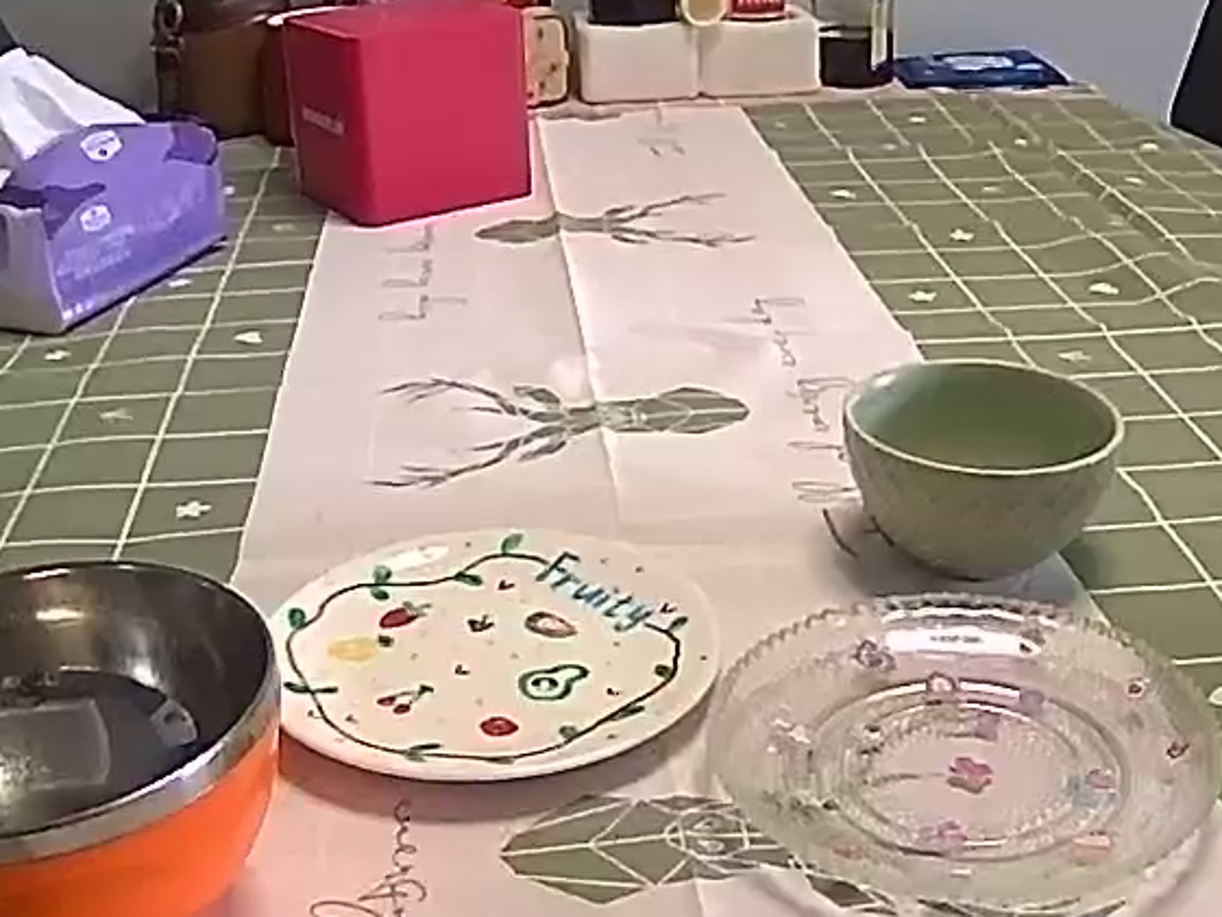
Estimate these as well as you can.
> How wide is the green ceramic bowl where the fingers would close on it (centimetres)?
8.7 cm
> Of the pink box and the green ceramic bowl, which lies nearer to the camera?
the green ceramic bowl
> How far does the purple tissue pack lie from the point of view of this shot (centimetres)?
85.0 cm
